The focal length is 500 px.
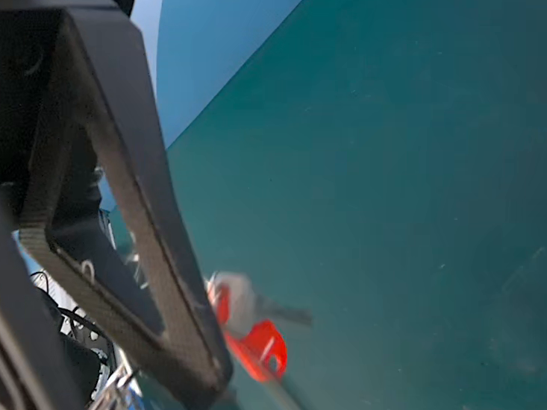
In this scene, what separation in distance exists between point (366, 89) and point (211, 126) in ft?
0.72

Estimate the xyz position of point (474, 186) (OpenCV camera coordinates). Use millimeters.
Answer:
(128, -12, 399)

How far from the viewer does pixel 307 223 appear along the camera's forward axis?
471mm

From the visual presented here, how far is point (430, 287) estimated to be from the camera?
0.38 m

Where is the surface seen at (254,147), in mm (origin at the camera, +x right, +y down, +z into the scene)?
(-26, -61, 583)

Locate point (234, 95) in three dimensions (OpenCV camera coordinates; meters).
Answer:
(-0.056, -0.135, 0.674)

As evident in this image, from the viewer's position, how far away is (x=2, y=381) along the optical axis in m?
0.09

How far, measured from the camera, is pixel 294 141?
0.55 m

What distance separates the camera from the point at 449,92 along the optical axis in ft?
1.51

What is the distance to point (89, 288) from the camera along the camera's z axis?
0.444ft

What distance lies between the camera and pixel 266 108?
609 millimetres

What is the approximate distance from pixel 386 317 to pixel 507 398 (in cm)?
8.4

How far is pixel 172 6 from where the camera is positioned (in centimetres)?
67.1

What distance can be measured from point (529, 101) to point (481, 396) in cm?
19.8

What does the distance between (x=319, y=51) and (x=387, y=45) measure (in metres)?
0.09

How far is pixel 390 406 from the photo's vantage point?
34.6 cm

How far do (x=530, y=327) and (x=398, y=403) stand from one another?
81 mm

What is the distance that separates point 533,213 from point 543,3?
0.582ft
